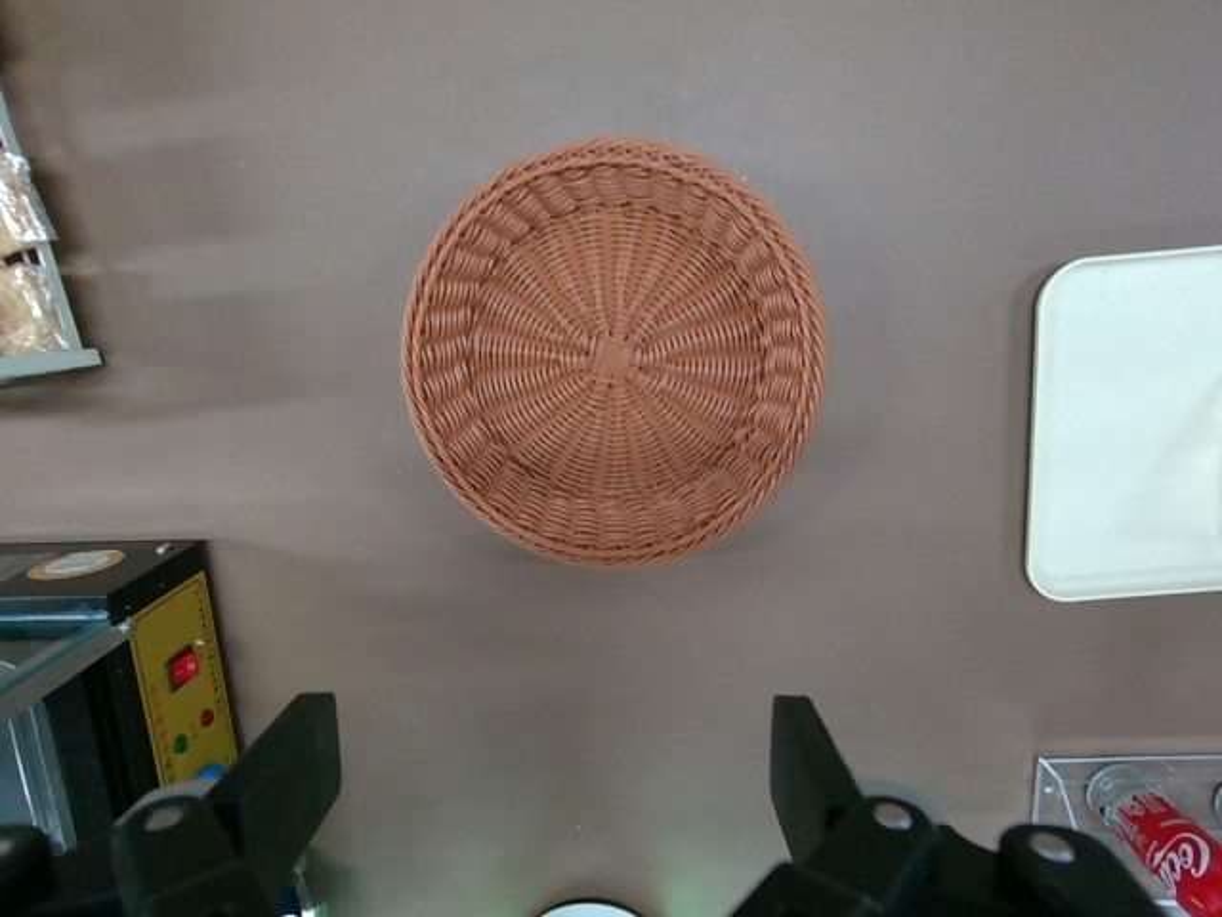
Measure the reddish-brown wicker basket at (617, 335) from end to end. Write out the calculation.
Real span ≈ 29.1 cm
Endpoints: (513, 540), (714, 166)
Apparent span = sqrt((714 - 513)^2 + (540 - 166)^2) = 425 px
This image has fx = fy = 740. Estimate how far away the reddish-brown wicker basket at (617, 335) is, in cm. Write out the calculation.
Depth = focal length * real span / apparent span = 740 * 29.1 / 425 = 50.7 cm
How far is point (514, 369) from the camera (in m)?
0.557
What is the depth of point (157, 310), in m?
0.568
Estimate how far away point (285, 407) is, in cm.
58.2
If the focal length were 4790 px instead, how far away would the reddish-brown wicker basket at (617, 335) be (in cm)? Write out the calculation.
Depth = focal length * real span / apparent span = 4790 * 29.1 / 425 = 328.0 cm
